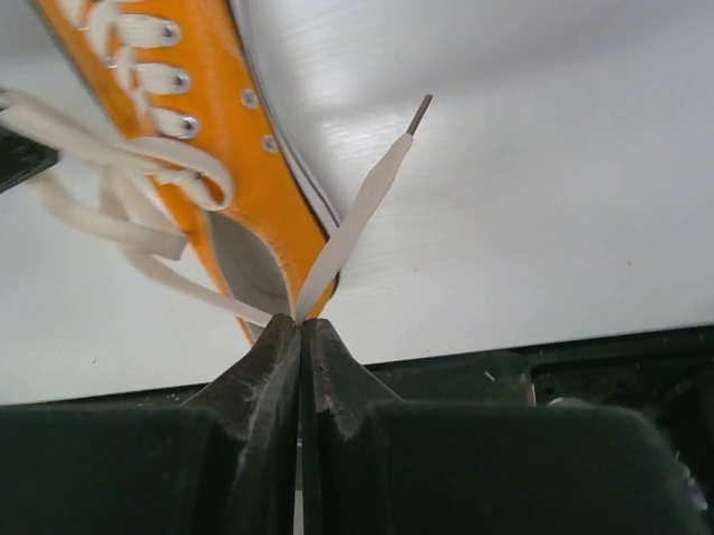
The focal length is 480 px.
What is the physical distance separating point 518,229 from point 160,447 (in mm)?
253

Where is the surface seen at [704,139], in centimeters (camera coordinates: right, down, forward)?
(15.6, -5.8, 23.1)

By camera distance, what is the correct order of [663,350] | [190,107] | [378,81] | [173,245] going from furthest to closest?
[663,350], [378,81], [173,245], [190,107]

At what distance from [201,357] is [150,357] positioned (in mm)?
42

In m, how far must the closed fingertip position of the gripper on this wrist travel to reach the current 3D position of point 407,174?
0.13

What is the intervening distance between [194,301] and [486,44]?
22.5cm

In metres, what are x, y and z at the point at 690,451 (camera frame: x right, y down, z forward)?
(0.022, 0.013, 0.035)

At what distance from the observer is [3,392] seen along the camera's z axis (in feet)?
1.27

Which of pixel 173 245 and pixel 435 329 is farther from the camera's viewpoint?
pixel 435 329

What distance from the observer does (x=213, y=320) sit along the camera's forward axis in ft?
1.04

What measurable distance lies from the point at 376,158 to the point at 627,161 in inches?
4.65

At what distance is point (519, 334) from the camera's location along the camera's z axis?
11.98 inches

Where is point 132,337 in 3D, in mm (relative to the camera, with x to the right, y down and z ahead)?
(-163, 51, 335)

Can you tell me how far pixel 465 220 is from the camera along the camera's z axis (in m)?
0.26

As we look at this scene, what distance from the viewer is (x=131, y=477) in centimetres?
3.0

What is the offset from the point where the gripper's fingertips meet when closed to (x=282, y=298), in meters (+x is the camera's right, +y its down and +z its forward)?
(-0.020, -0.002, 0.088)

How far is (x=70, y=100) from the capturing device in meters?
0.24

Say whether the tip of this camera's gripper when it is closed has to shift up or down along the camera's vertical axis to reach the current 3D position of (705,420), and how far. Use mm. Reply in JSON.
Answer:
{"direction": "down", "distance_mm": 63}

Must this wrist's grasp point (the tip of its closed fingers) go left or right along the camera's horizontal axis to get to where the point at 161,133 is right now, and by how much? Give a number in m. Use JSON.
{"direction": "left", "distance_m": 0.060}

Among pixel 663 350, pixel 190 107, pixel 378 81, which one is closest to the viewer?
pixel 190 107

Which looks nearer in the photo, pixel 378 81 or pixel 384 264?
pixel 378 81

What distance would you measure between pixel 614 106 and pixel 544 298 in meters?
0.11

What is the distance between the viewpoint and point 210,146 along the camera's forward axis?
0.609 ft

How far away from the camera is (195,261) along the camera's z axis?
28.5cm

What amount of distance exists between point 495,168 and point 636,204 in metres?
0.07

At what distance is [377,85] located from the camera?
22.6 centimetres

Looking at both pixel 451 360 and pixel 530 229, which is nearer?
pixel 530 229
